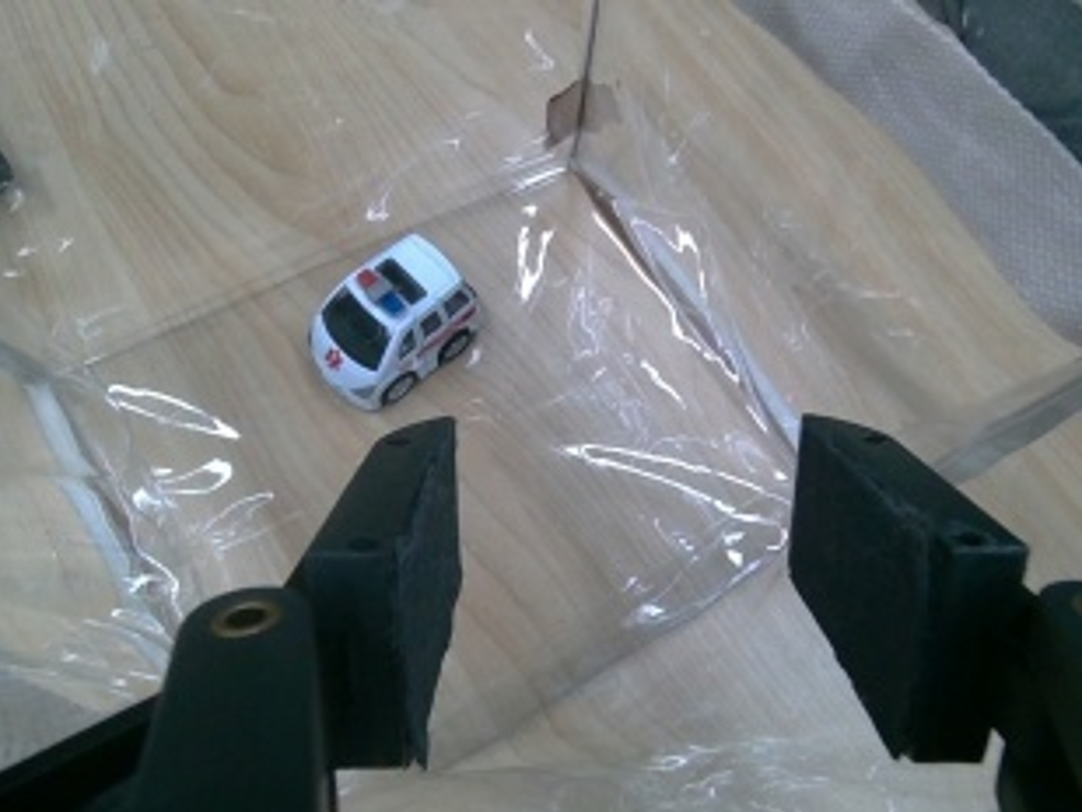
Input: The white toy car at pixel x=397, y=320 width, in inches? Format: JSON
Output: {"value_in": 2.4}
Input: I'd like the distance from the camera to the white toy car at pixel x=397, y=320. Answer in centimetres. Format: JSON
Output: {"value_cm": 26.3}
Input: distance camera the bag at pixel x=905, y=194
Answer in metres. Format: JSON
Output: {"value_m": 0.358}
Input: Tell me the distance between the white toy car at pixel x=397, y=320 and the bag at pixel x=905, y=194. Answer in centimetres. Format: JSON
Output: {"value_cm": 24.9}
